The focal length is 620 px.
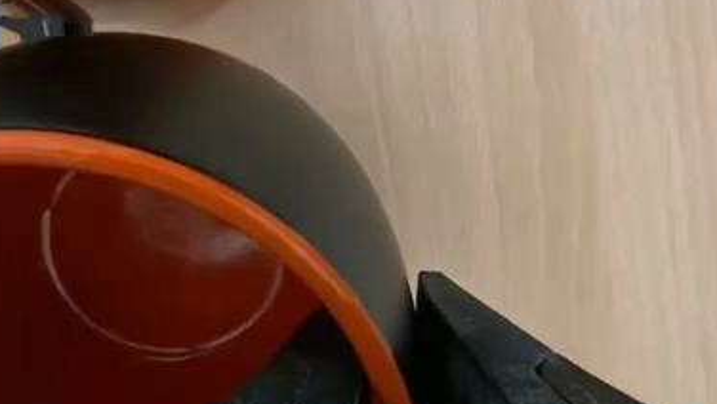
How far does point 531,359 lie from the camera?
73 millimetres

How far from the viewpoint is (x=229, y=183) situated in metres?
0.06

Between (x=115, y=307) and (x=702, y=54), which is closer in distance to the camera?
(x=115, y=307)

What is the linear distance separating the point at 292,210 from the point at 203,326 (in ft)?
0.27

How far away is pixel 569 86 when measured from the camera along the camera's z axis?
0.590ft

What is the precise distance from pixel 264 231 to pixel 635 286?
154mm

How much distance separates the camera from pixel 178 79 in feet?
0.28

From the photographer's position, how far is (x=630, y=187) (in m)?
0.18

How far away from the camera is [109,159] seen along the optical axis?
0.196 ft

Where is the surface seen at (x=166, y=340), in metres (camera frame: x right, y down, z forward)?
(-0.044, 0.032, 0.141)

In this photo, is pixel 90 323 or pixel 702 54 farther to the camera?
pixel 702 54

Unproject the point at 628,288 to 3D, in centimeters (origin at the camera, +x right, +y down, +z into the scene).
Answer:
(8.0, 2.6, 18.4)

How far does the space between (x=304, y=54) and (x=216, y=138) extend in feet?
0.38

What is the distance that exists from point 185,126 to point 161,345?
8.6cm

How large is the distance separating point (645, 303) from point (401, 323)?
131 mm

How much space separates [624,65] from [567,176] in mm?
35

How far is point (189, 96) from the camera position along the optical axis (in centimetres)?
8.1

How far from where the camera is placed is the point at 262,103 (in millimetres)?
94

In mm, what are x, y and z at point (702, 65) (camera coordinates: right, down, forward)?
(98, -39, 177)

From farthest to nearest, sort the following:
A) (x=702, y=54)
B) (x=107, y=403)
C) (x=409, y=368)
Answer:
(x=702, y=54) > (x=107, y=403) > (x=409, y=368)

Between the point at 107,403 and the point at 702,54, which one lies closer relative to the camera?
the point at 107,403

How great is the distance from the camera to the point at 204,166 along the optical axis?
0.06 m

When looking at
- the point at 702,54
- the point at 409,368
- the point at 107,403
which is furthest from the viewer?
the point at 702,54
